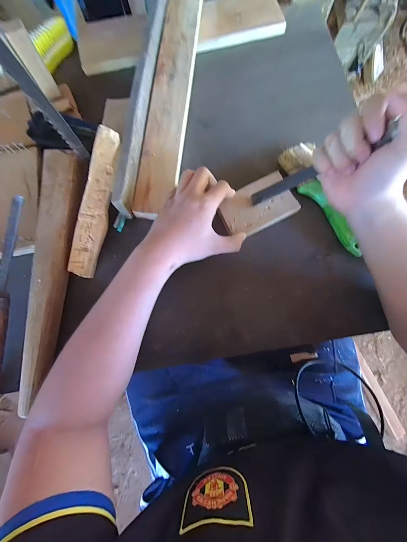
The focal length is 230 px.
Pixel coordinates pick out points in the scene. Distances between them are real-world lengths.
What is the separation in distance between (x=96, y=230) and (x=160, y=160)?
0.145 metres

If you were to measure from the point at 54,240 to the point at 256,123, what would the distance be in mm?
389

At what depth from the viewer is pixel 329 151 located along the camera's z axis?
25.8 centimetres

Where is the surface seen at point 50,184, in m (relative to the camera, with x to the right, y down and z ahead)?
(-0.222, -0.126, 0.328)

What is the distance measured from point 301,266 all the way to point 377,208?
0.118 meters

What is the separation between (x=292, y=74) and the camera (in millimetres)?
399

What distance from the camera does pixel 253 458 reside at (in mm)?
270

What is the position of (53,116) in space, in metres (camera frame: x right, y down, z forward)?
(-0.176, -0.182, 0.266)

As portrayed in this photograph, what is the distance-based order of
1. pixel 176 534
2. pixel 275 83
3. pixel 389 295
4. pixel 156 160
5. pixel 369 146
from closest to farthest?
pixel 176 534 < pixel 369 146 < pixel 389 295 < pixel 156 160 < pixel 275 83

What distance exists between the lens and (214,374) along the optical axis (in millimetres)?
450

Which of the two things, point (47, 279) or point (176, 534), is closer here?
point (176, 534)

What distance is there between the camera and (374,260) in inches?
11.38

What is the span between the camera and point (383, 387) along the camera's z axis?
0.958 metres

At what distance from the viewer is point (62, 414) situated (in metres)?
0.244

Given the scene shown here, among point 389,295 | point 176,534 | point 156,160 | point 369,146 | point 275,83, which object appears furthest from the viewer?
point 275,83

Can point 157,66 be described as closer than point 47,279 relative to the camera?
No

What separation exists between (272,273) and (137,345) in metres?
0.216

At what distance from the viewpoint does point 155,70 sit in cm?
38.0

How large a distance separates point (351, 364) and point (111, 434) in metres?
0.930

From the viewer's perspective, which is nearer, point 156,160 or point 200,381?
point 156,160

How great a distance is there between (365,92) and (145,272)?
1.611 meters

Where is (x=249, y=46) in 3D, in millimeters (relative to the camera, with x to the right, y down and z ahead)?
(84, -411, 413)

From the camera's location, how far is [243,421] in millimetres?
363
